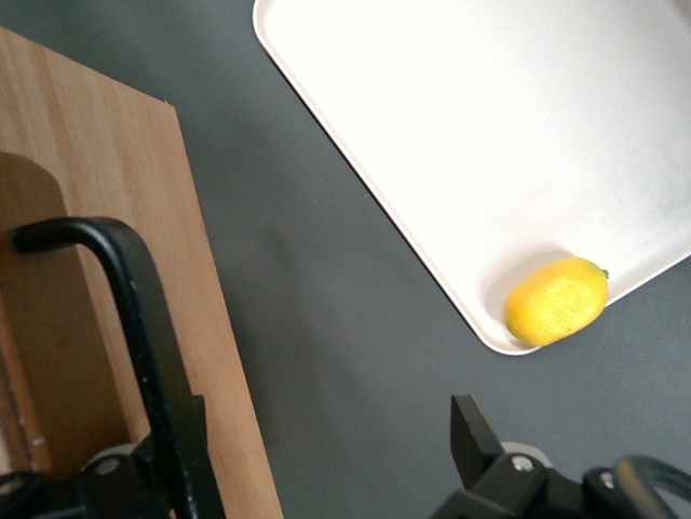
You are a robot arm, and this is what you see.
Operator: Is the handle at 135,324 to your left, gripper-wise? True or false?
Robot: True
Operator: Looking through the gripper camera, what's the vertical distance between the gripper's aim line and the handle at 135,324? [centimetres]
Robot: 4.3 centimeters up
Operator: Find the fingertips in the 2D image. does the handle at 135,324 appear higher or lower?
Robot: Higher
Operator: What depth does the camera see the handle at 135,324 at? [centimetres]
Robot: About 10.5 centimeters
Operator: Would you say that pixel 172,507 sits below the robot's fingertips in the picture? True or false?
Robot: True
